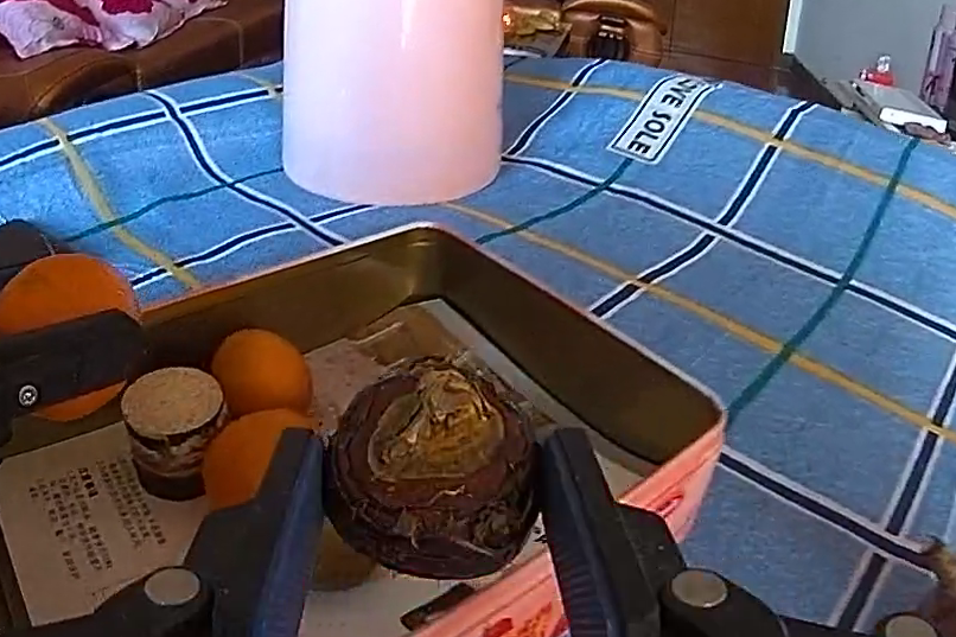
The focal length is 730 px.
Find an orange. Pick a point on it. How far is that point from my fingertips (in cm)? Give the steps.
Where the fingertips would meet: at (432, 460), depth ≈ 12.9 cm
Orange: at (256, 371), depth ≈ 22.9 cm
Forward = object depth - fingertip depth = 22.9 - 12.9 = 10.0 cm
Right of the fingertips ≈ -5.6 cm
Down from the fingertips ≈ 0.0 cm
Straight-line distance = √(forward² + right² + down²) = √(10.0² + (-5.6)² + 0.0²) = 11.5 cm
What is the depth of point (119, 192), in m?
0.400
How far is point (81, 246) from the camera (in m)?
0.360
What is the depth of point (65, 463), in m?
0.223
